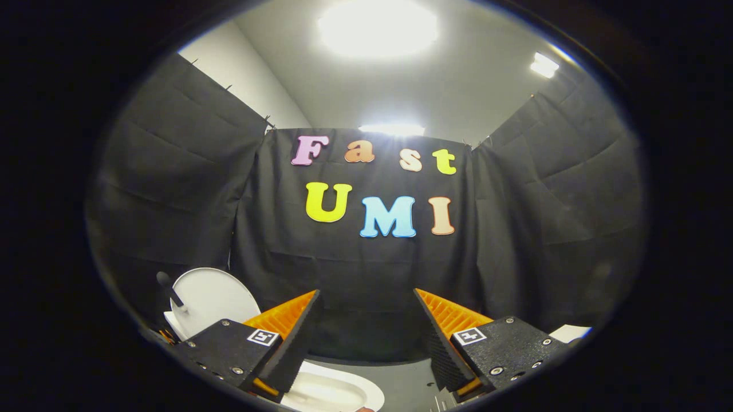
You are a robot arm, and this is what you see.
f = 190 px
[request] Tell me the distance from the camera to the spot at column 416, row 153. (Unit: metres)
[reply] About 1.49 m.
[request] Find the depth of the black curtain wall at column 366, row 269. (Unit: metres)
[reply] Around 1.11 m.
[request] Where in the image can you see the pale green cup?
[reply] I can't see the pale green cup here.
